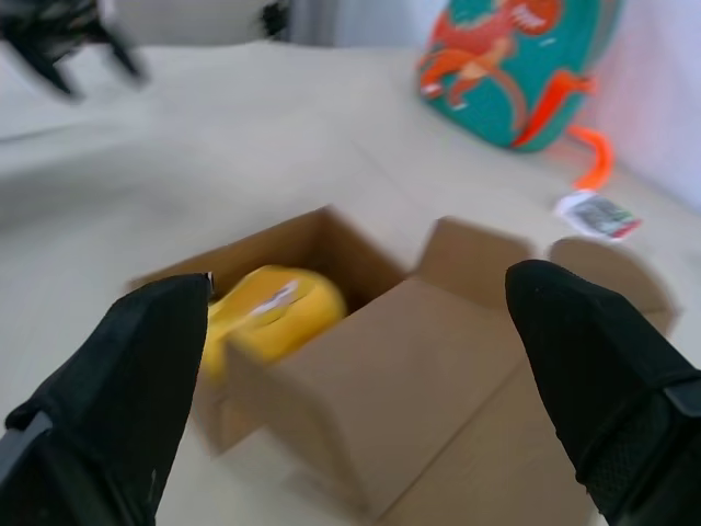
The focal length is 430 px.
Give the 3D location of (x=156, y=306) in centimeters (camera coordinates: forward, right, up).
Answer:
(7.4, -3.2, -0.8)

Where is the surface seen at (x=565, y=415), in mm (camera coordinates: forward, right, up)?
(76, 40, -29)

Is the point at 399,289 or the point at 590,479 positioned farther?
the point at 399,289

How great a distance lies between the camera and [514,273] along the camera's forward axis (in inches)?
3.89

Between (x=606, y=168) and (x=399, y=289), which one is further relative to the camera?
(x=606, y=168)

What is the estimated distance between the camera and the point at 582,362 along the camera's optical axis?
7.1 centimetres

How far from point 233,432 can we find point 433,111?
598 millimetres

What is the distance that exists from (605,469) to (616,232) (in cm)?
49.9

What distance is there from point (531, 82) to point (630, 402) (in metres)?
0.605

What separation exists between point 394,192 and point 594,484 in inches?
16.42

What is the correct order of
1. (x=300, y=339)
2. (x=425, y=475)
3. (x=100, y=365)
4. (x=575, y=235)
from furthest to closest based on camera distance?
(x=575, y=235), (x=300, y=339), (x=425, y=475), (x=100, y=365)

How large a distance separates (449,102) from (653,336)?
2.078 ft

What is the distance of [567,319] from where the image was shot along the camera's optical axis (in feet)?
0.244

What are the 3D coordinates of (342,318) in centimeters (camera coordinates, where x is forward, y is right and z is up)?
(25.5, 0.1, -3.6)

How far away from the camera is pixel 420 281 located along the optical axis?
10.51 inches

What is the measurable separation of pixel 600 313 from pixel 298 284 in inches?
7.65

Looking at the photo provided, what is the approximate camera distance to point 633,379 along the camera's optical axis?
60 millimetres

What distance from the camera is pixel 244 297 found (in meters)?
0.244

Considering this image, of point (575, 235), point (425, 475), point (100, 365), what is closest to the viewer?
point (100, 365)

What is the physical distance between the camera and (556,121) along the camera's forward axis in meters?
0.574

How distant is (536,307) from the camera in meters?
0.086

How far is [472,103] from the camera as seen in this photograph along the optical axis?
61.8 centimetres

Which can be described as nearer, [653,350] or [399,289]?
[653,350]
